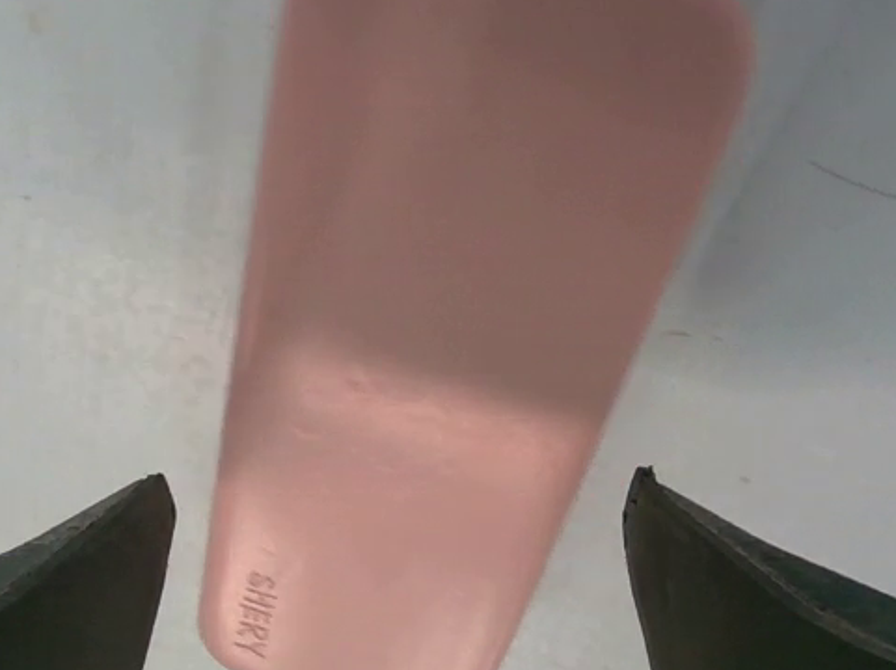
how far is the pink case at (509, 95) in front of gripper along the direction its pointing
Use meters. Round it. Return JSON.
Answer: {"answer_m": 0.03}
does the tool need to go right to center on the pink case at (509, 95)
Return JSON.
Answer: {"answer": true}
